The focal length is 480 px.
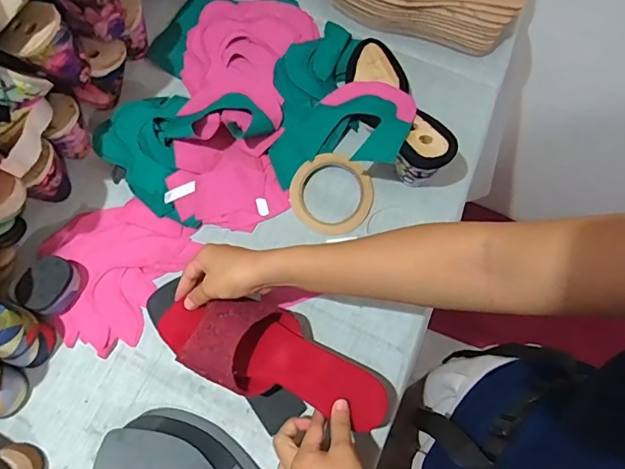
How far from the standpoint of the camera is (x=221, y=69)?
64.8 cm

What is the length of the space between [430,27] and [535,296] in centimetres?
47.3

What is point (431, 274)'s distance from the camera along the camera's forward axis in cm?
38.3

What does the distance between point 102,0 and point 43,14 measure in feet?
0.238

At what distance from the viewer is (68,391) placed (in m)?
0.521

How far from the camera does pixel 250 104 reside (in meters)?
0.615

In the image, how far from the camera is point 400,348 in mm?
537

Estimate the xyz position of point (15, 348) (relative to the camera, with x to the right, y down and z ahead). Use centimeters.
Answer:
(-29.6, 11.3, 47.6)

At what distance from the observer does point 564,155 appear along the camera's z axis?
1044 mm

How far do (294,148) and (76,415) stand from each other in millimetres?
394

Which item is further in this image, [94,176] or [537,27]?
[537,27]

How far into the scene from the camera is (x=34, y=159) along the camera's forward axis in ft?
1.617

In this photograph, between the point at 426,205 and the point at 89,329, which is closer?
the point at 89,329

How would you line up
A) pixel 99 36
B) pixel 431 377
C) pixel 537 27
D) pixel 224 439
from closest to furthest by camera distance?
pixel 224 439, pixel 99 36, pixel 431 377, pixel 537 27

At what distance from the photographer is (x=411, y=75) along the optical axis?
2.155 feet

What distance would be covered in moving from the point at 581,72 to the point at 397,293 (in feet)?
2.271

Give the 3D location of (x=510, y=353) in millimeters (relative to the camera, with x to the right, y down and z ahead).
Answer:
(211, 127, 509)

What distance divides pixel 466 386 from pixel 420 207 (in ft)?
0.717

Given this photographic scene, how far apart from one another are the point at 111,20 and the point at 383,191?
0.376 metres

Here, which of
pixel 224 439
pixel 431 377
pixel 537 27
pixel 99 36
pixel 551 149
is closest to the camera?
pixel 224 439

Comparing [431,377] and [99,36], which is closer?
[99,36]

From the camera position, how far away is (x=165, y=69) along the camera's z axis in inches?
26.06

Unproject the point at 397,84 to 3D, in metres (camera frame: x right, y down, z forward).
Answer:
(0.114, -0.201, 0.638)
